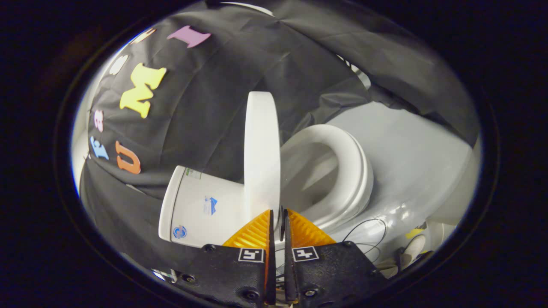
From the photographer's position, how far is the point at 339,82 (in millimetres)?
709

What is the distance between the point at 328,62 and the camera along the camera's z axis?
0.563 metres

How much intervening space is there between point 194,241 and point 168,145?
84.2 centimetres

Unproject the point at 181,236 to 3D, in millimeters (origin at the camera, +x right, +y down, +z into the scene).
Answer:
(-303, 290, 271)

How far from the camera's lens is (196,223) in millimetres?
349

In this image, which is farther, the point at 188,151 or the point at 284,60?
the point at 188,151

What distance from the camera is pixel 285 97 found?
85.2cm

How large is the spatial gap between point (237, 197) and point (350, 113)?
2.784ft

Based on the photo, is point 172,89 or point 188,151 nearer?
point 172,89

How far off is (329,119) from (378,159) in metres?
0.519

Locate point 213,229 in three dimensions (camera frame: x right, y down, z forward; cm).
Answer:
(-22.0, 29.2, 36.8)

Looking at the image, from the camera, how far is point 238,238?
81mm

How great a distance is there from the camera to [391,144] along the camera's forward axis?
48.4 centimetres

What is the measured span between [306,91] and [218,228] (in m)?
0.984

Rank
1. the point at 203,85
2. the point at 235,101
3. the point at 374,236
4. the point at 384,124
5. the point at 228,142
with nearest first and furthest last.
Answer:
the point at 374,236 → the point at 384,124 → the point at 203,85 → the point at 235,101 → the point at 228,142

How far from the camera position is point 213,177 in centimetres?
55.7

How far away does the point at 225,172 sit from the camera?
1.160 meters
